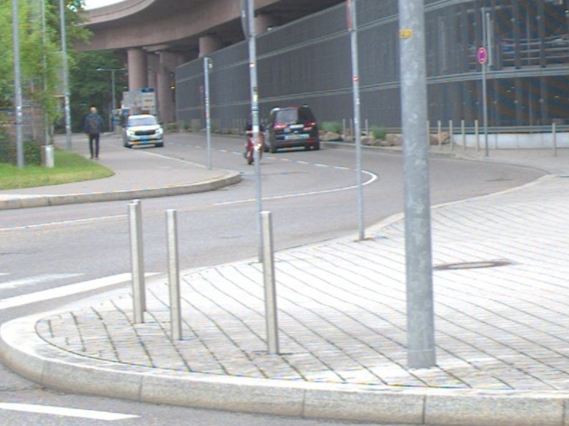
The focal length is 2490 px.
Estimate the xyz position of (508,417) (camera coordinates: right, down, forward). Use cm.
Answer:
(118, 108, 1319)

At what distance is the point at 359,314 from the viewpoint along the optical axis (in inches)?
748

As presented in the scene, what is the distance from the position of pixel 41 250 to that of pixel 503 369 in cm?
1782

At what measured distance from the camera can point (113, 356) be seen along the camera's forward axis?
54.7 feet

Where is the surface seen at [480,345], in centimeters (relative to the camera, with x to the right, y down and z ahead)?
(127, 85, 1608)

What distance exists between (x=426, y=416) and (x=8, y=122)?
2153 inches

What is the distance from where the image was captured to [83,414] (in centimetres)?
1485

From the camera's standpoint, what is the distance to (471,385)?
1396 cm

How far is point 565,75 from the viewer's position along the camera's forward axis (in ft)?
256

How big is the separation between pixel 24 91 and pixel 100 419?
5441 cm

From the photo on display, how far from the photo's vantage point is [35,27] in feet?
243

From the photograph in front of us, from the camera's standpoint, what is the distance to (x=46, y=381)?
1682 centimetres

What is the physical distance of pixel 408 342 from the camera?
16.6 m

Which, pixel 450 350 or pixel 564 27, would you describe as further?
pixel 564 27

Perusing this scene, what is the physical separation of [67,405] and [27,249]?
16771mm

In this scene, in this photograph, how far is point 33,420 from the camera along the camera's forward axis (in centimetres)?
1444

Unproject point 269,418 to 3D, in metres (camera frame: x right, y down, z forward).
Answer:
(-0.09, 1.17, 14.22)

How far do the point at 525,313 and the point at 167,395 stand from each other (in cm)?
396

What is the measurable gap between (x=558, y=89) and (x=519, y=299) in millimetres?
59059

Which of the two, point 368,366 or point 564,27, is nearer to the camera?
point 368,366
